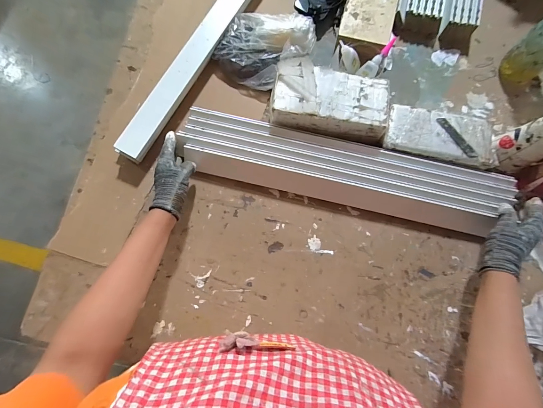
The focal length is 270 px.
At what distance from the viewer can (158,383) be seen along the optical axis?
0.201m

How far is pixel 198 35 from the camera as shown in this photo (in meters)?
0.589

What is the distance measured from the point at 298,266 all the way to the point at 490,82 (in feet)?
1.989

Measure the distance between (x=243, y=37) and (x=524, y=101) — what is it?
648 mm

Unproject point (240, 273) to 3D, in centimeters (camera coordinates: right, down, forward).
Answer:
(-6.1, 13.5, 53.5)

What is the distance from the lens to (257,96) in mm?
624

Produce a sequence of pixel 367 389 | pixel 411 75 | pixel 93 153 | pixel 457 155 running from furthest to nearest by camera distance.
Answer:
pixel 411 75 > pixel 93 153 > pixel 457 155 > pixel 367 389

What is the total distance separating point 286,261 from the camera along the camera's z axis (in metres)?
0.539

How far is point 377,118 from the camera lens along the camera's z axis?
512mm

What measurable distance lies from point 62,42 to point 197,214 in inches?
74.87

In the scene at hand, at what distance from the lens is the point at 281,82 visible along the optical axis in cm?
52.8

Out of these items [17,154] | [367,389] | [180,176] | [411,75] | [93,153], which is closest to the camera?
[367,389]

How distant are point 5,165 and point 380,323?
6.521ft

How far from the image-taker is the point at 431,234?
561 millimetres

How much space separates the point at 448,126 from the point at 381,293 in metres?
0.354

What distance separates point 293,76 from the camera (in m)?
0.519

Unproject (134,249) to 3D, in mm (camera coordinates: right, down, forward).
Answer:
(-202, 68, 404)

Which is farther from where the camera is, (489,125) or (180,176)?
(489,125)

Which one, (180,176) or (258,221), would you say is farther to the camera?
(258,221)

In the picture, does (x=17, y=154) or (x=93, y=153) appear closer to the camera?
(x=93, y=153)

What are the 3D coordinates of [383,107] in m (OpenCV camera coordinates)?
(0.212, -0.183, 0.518)

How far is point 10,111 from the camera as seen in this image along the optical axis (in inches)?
62.58

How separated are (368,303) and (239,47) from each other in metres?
0.596
